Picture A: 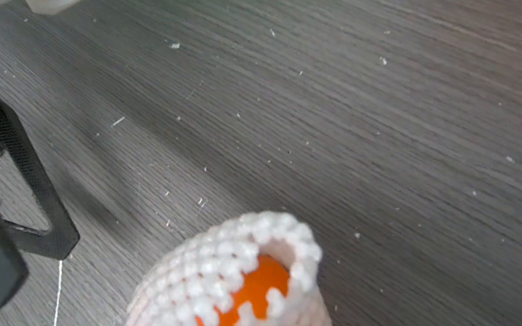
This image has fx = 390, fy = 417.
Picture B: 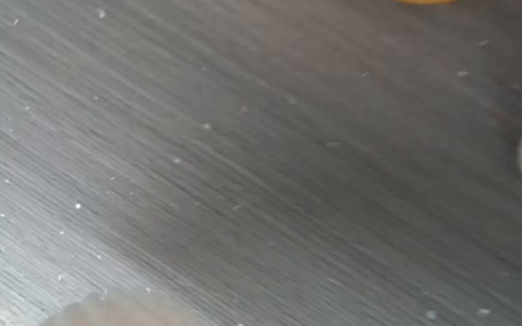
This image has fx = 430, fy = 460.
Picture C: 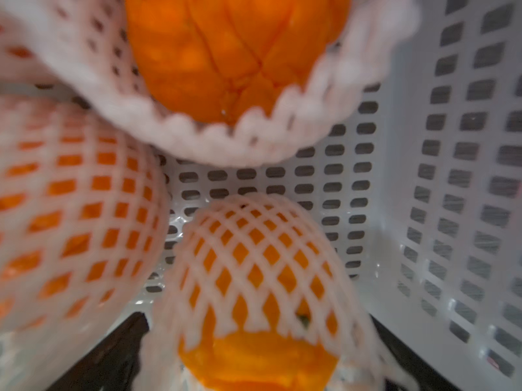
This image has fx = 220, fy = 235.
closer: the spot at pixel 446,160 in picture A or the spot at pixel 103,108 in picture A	spot at pixel 446,160 in picture A
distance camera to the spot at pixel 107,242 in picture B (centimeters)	18.6
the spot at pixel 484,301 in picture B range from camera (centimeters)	22.0
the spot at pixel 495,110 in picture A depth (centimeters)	19.3
